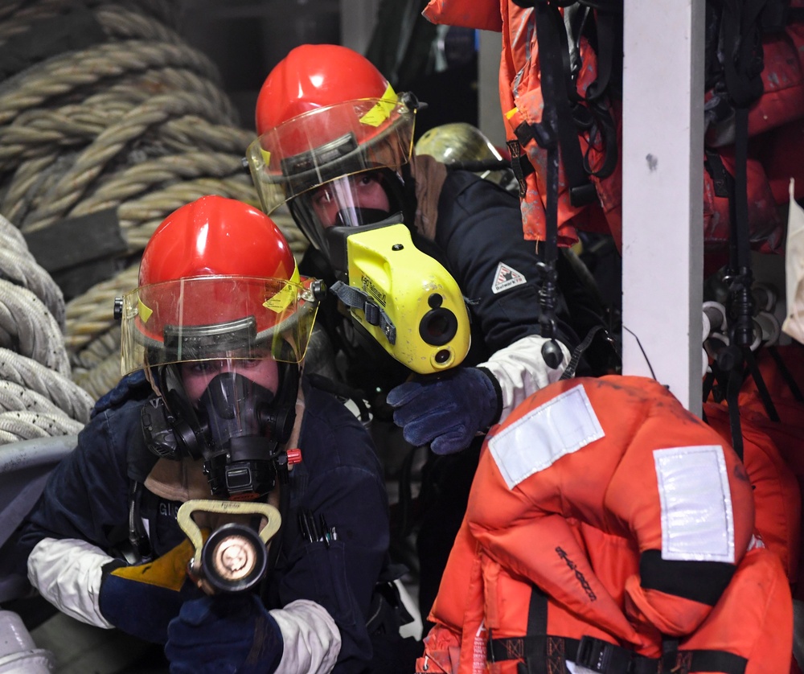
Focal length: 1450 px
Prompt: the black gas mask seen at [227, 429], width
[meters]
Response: Roughly 0.18 meters

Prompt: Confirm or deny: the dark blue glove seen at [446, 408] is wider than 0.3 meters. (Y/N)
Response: N

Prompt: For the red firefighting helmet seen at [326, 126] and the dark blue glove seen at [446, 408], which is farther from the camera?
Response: The red firefighting helmet

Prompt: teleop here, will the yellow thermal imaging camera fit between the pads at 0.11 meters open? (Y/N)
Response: N

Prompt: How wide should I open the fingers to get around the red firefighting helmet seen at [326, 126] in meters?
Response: Roughly 0.27 meters

